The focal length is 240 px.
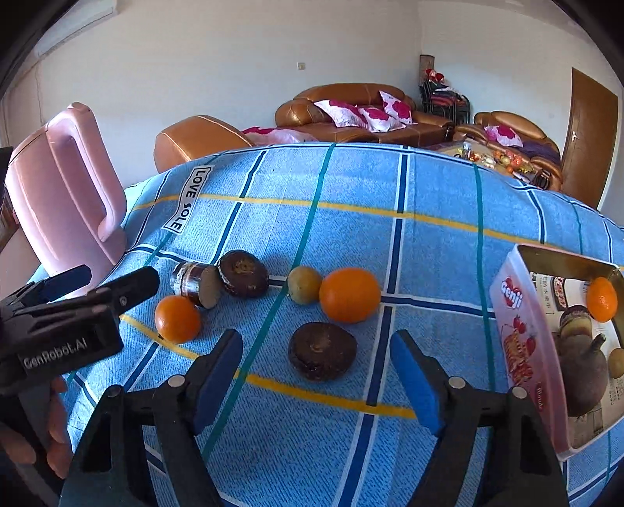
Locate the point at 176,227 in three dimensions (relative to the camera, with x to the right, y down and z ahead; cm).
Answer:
(-15.7, -4.7, 23.8)

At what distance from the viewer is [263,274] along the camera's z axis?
0.569 ft

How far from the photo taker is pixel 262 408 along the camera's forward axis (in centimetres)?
11.6

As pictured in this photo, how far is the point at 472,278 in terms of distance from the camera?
16.7 cm

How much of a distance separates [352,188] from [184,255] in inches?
6.97

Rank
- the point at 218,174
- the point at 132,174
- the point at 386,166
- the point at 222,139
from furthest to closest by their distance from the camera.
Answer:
the point at 132,174
the point at 222,139
the point at 218,174
the point at 386,166

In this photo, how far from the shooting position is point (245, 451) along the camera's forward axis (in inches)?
3.81

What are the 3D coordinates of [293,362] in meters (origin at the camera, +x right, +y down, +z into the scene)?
(-0.012, 0.051, 0.122)

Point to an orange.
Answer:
(601, 299)

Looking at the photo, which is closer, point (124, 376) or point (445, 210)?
point (124, 376)

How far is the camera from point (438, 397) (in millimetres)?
62

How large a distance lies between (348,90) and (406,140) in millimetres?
886

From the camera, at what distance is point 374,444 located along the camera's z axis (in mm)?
96

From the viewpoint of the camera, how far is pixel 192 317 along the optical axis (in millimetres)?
145

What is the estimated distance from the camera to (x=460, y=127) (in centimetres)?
225.4

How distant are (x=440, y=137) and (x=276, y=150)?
2944 millimetres

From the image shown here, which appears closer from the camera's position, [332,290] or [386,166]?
[332,290]
